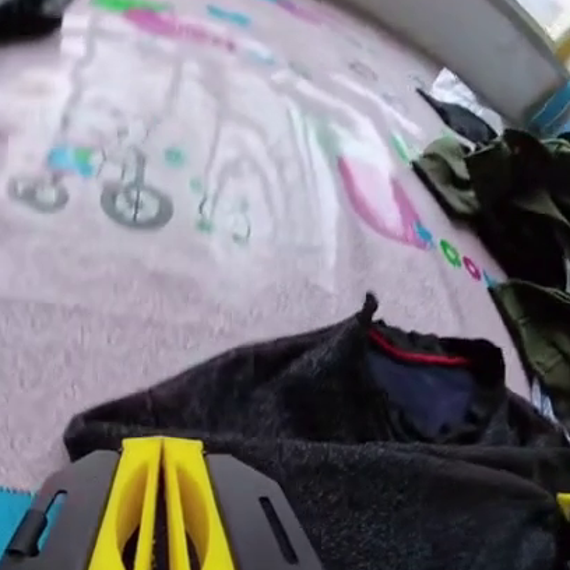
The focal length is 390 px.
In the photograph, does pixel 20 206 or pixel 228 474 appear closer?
pixel 228 474

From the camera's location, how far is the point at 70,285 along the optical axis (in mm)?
199

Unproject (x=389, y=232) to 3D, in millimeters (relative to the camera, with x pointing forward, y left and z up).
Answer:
(410, -103, 56)

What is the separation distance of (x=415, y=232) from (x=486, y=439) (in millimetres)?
224

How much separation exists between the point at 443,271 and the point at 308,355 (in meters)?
0.260

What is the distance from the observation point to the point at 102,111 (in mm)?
305

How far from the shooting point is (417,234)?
17.51 inches

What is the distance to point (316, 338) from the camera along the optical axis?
25.3cm

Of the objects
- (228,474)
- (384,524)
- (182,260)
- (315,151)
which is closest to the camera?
(228,474)

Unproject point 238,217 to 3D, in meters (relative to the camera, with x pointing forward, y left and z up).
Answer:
(0.307, 0.033, 0.051)

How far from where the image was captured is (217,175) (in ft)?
1.064

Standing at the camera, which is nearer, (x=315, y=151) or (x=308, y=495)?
(x=308, y=495)

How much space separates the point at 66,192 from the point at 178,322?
117 millimetres

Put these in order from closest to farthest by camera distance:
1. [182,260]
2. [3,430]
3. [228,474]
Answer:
[228,474] < [3,430] < [182,260]

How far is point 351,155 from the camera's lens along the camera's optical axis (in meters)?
0.466

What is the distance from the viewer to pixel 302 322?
0.908 feet

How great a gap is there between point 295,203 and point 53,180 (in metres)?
0.192

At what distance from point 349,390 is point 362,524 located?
3.25 inches

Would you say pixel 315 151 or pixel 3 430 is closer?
pixel 3 430

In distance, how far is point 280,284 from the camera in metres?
0.288

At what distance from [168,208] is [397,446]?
21.6 centimetres

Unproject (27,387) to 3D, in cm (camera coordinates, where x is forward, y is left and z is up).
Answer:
(15.4, 12.0, -4.1)

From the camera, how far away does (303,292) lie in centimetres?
29.5
